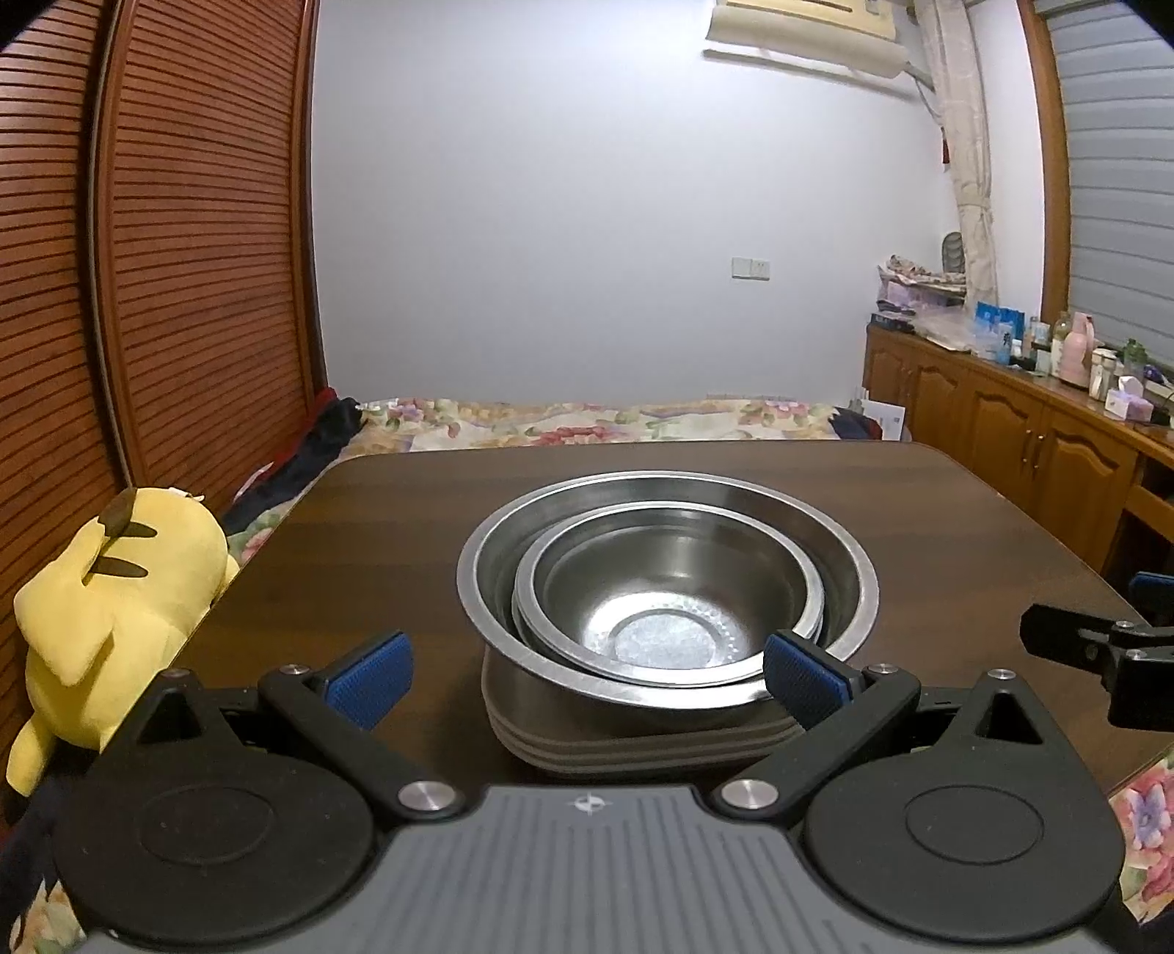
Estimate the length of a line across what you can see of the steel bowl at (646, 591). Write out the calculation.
Actual size ≈ 13.2 cm
Opposite edges: (514, 593), (822, 593)
Size in the image = 822 − 514 = 308 px
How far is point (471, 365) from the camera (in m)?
2.254
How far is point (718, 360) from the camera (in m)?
2.289
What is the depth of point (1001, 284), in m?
1.662
